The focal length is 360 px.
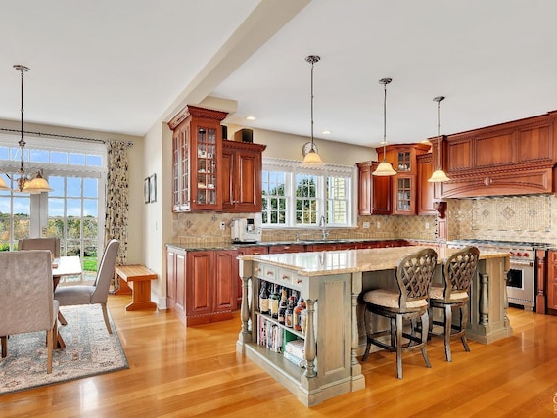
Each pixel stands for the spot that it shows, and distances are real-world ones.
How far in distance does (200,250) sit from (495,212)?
4801 mm

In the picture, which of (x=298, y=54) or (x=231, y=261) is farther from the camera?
(x=231, y=261)

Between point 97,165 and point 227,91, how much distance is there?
3.00 m

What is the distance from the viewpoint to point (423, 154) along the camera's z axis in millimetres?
6823

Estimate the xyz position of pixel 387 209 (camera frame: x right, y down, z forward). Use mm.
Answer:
(2110, 0, 7085)

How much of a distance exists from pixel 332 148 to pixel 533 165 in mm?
3108

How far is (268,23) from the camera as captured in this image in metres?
2.48

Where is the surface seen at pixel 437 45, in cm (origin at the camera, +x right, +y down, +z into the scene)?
(131, -135, 302)

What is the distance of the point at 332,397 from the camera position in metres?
2.52

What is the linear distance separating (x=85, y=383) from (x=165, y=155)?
3030 mm

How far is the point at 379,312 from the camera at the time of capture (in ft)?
9.68

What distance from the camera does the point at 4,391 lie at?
2569mm

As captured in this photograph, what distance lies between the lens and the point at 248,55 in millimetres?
2948

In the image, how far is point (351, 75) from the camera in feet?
12.0

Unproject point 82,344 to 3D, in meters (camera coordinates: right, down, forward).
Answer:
(-1.89, 1.30, 3.50)

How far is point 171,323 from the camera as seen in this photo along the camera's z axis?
4269mm

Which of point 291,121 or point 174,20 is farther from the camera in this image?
point 291,121

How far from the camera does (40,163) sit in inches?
213

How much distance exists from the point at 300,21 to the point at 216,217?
3.28 m

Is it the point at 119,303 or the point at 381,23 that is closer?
the point at 381,23

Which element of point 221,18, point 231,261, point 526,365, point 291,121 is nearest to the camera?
point 221,18

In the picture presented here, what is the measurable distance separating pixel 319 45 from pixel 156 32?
1.30 m

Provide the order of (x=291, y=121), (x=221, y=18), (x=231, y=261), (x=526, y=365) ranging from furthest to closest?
(x=291, y=121), (x=231, y=261), (x=526, y=365), (x=221, y=18)
